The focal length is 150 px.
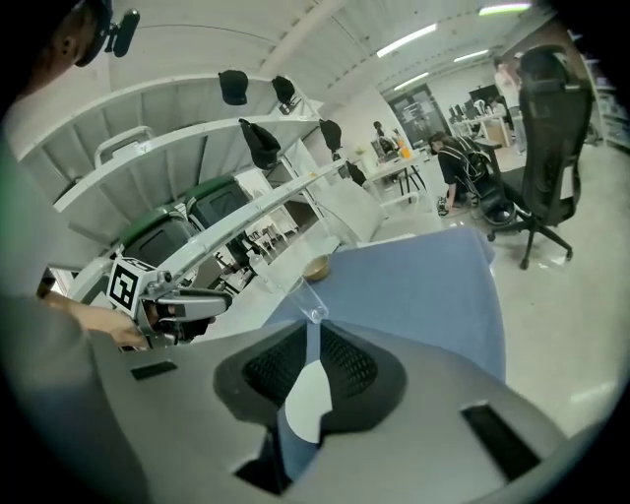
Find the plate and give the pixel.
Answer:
(304,404)

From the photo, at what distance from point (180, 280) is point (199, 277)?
822 millimetres

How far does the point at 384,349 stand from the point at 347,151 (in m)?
5.173

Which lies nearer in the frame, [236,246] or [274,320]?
[274,320]

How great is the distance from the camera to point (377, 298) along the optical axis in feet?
1.102

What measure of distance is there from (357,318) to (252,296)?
675 millimetres

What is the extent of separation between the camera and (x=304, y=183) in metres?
0.776

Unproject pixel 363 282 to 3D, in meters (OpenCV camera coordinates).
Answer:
(0.138, 0.098, 0.413)

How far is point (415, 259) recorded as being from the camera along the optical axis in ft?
1.173

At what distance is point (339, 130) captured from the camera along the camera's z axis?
39.84 inches

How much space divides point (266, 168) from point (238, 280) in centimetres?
200.5

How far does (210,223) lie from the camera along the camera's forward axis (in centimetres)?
55.6

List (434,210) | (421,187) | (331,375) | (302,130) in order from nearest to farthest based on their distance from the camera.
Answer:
(331,375) < (302,130) < (434,210) < (421,187)

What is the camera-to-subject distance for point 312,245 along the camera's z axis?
1.011 m

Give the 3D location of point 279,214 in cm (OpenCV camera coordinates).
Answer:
(-94.6, -87.2, 368.0)

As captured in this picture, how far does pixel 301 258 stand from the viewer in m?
0.902

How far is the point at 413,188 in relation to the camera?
7.918ft

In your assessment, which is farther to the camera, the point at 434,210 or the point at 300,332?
the point at 434,210
